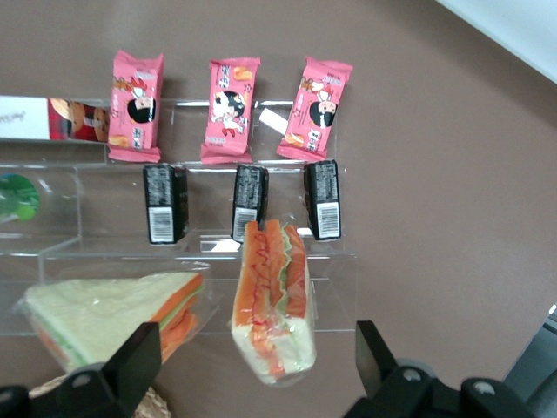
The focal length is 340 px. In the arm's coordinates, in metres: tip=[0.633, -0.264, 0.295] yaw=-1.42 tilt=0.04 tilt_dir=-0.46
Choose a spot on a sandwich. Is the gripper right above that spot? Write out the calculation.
Sandwich: pixel (273, 305)
Where the gripper would land: (266, 275)
Offset right in the picture ≈ 0.005 m
Offset up in the picture ≈ -0.012 m
Picture right, in the arm's axes = (cos(yaw), sin(yaw)) = (cos(-1.42), sin(-1.42)) = (0.150, -0.989)
Picture up, in the arm's axes = (-sin(yaw), cos(yaw)) = (0.989, 0.150)
Move = offset right · picture right + offset up · picture up = 0.005 · (0.150, -0.989) + (-0.012) · (0.989, 0.150) = (-0.011, -0.007) m
New position = tip + move = (0.633, -0.264) + (-0.011, -0.007) = (0.622, -0.271) m
Distance to move = √((-0.011)² + (-0.007)²) = 0.013 m
Lined up (within 0.02 m)? 0.013 < 0.02, so yes
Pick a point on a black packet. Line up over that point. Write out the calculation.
Black packet: pixel (165, 180)
Where the gripper would land: (266, 275)
Offset right in the picture ≈ -0.091 m
Offset up in the picture ≈ 0.068 m
Picture right, in the arm's axes = (cos(yaw), sin(yaw)) = (cos(-1.42), sin(-1.42)) = (0.150, -0.989)
Picture up, in the arm's axes = (-sin(yaw), cos(yaw)) = (0.989, 0.150)
Move = offset right · picture right + offset up · picture up = -0.091 · (0.150, -0.989) + 0.068 · (0.989, 0.150) = (0.054, 0.100) m
New position = tip + move = (0.633, -0.264) + (0.054, 0.100) = (0.687, -0.164) m
Distance to move = √(0.054² + 0.100²) = 0.114 m
Lined up already (within 0.02 m)? 0.114 ≥ 0.02, so no
